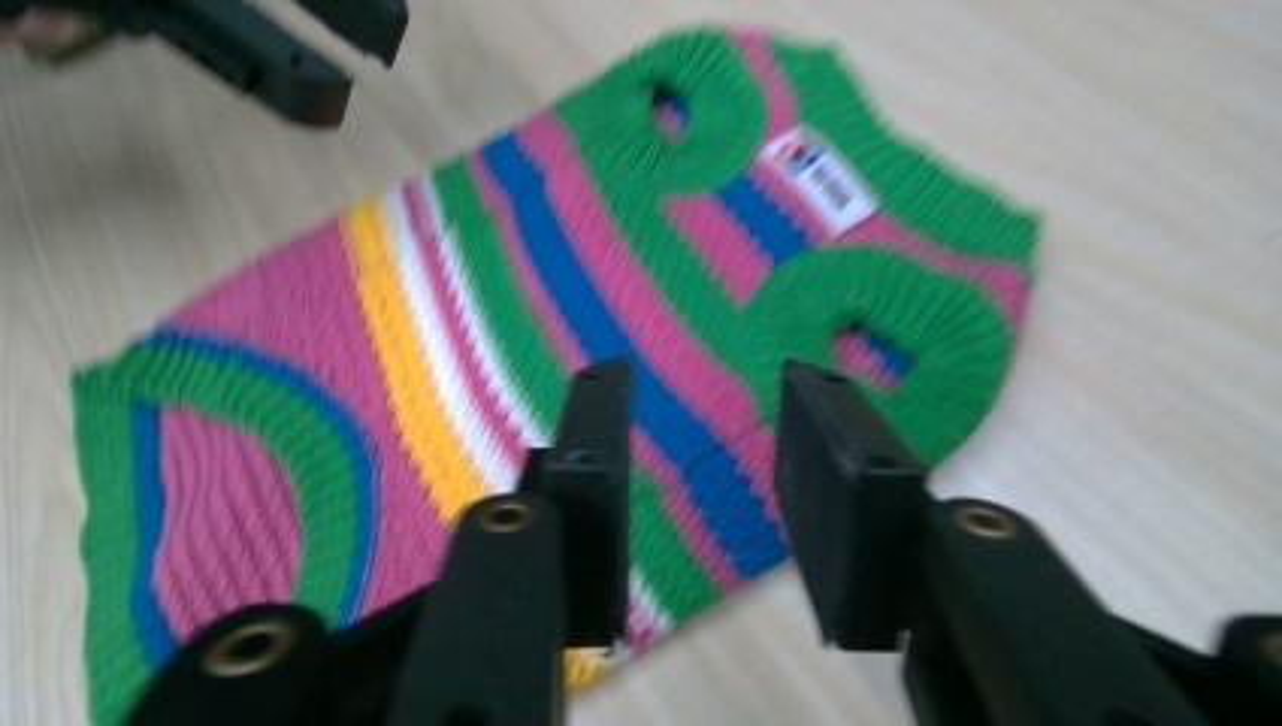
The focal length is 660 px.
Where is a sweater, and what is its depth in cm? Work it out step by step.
Position in the image: (500, 285)
Endpoints: (82, 655), (965, 176)
Apparent size = √((965 - 82)² + (655 - 176)²) = 1005 px
True size ≈ 27.4 cm
Depth = focal length · true size / apparent size = 660 · 27.4 / 1005 = 18.0 cm
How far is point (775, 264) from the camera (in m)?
0.18
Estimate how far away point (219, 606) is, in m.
0.17
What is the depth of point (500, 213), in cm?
20.9
